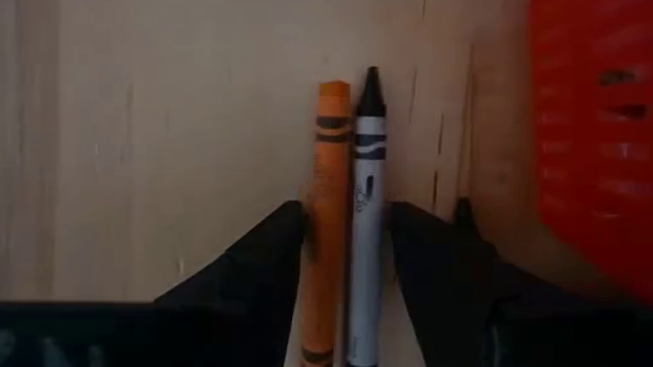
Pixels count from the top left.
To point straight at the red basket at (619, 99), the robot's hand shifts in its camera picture up.
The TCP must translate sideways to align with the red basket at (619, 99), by 48 millimetres to the right.
